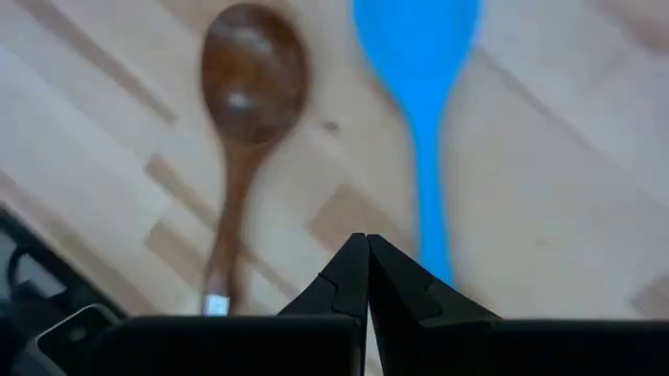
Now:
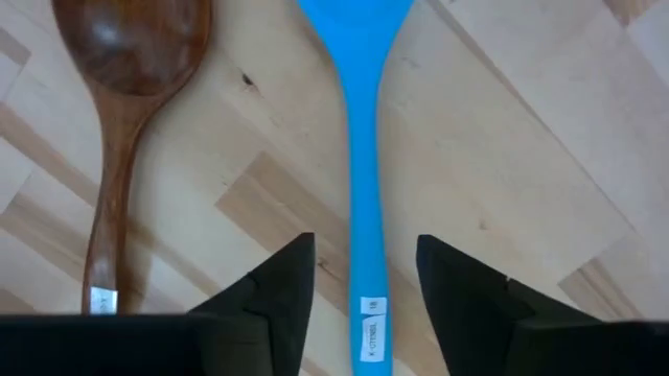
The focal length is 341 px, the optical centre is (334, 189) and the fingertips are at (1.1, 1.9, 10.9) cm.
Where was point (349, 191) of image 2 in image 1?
[418, 214]
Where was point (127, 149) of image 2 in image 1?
[242, 185]
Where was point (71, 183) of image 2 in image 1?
[198, 212]
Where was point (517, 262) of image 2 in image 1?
[580, 276]
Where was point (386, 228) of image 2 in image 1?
[451, 245]
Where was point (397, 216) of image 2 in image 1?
[460, 235]
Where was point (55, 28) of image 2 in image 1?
[196, 98]
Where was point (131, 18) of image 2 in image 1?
[250, 88]
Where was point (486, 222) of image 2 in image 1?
[546, 239]
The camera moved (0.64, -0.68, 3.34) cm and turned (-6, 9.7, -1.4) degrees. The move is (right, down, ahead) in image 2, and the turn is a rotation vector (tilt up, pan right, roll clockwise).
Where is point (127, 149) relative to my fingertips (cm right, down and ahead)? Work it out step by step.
Same point in image 1: (242, 185)
Lens distortion: small
Corrected for the turn = (242, 185) rotated by (6, -9.7, 1.4) degrees = (176, 144)
Disparity in x = 176 - 127 = 49 px
Pixels from centre = 176 - 334 = -158 px
Depth = (focal length · move right - pixels from centre · move ahead) / disparity = (341 · 0.64 - (-158) · 3.34) / 49 = (218.24 - (-527.72)) / 49 = 745.96 / 49 = 15.2 cm
Right of the camera ≈ -9.4 cm
Down from the camera ≈ -1.8 cm
From the fingertips = (right, down, depth) - fingertips = (-9.4, -1.8, 15.2) - (1.1, 1.9, 10.9) = (-10.5, -3.7, 4.3) cm
Between the fingers? no
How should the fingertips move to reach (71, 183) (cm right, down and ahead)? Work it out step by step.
Same point in image 1: (198, 212)
Lens distortion: small
Corrected for the turn = (198, 212) rotated by (6, -9.7, 1.4) degrees = (126, 172)
Disparity in x = 126 - 71 = 55 px
Pixels from centre = 126 - 334 = -208 px
Depth = (focal length · move right - pixels from centre · move ahead) / disparity = (341 · 0.64 - (-208) · 3.34) / 55 = (218.24 - (-694.72)) / 55 = 912.96 / 55 = 16.6 cm
Right of the camera ≈ -13.0 cm
Down from the camera ≈ -0.3 cm
From the fingertips = (right, down, depth) - fingertips = (-13.0, -0.3, 16.6) - (1.1, 1.9, 10.9) = (-14.1, -2.2, 5.7) cm
Between the fingers? no
